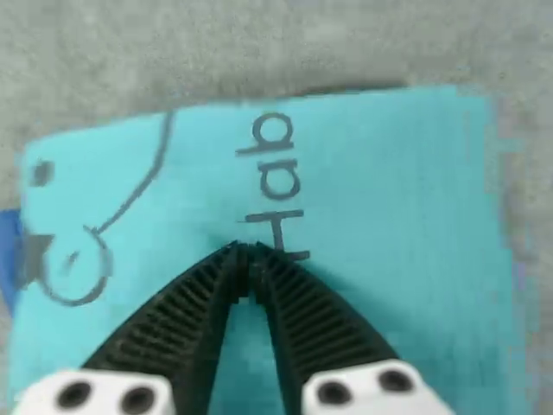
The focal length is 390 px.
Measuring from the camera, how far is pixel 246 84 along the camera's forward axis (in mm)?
193

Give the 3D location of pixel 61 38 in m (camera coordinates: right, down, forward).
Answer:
(-0.100, -0.078, 0.188)

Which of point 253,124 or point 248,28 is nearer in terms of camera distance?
point 253,124

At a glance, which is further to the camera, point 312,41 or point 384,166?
point 312,41

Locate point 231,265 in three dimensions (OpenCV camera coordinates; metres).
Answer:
(-0.012, 0.019, 0.121)

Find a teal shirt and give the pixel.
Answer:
[363,173]

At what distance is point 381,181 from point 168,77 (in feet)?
0.37

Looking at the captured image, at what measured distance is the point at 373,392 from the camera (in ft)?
0.24

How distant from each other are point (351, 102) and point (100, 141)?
0.10 m

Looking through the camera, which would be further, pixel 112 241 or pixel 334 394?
pixel 112 241

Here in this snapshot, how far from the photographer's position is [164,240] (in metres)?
0.15

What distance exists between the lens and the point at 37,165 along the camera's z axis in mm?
155

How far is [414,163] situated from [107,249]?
0.12 meters

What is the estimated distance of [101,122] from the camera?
18.8 centimetres

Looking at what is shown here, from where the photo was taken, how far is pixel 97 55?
0.19 metres

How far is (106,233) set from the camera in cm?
15.0

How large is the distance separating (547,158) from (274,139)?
0.15 metres

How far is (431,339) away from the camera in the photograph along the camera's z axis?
0.14 m
